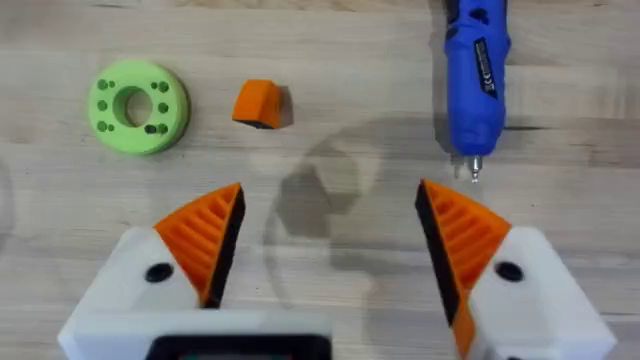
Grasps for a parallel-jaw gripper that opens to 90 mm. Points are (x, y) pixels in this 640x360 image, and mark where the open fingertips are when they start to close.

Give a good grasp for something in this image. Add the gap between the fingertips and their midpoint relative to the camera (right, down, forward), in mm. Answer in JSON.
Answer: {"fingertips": [[230, 101], [283, 103]], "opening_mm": 43, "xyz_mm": [-54, -58, 294]}

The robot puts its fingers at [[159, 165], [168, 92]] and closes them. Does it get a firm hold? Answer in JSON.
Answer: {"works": false, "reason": "finger_hits_object"}

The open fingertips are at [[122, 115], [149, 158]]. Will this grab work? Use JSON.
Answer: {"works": false, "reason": "finger_hits_object"}

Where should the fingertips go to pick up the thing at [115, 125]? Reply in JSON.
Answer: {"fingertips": [[143, 107], [154, 53]]}

